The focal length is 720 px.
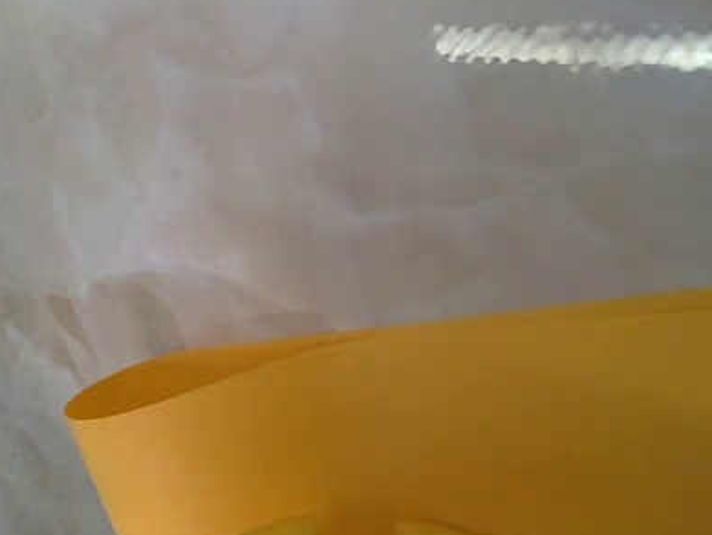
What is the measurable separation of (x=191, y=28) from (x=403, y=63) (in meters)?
0.03

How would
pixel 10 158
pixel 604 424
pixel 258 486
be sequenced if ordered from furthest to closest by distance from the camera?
pixel 10 158 → pixel 258 486 → pixel 604 424

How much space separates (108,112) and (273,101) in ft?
0.11

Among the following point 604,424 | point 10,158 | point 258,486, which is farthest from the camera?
point 10,158

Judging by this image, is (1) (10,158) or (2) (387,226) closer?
(2) (387,226)

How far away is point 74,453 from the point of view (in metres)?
0.14

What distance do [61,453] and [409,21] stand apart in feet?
0.40

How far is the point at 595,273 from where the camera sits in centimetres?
6.4

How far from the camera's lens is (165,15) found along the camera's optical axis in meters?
0.09

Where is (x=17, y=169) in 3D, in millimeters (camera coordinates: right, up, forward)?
(-59, 17, 125)

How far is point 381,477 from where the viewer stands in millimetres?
86

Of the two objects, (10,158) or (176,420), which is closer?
(176,420)

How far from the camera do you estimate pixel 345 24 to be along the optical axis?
73mm

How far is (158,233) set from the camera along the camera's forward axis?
0.10 metres

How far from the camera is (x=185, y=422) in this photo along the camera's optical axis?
10.3 centimetres

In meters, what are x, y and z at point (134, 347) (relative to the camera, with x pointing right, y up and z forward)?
(-0.036, -0.013, 0.118)

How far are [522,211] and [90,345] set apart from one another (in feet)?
0.29

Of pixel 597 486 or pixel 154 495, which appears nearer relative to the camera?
pixel 597 486

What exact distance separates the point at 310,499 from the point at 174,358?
0.03 meters

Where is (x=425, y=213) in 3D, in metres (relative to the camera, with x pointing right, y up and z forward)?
(0.007, 0.006, 0.074)

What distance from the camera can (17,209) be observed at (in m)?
0.13

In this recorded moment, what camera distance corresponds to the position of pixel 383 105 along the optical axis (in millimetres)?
73
